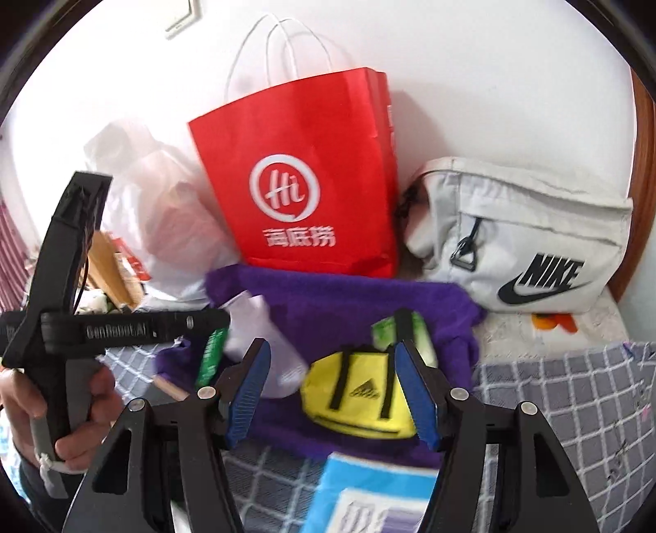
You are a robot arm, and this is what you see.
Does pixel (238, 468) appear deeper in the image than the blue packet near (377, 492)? Yes
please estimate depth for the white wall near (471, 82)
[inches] Somewhere near 8.7 inches.
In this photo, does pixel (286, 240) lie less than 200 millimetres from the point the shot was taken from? No
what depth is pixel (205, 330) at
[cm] 15.5 centimetres from the camera.
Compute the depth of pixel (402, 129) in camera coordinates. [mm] Maybe 296 millimetres.
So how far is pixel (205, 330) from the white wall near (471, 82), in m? Approximately 0.407 metres.
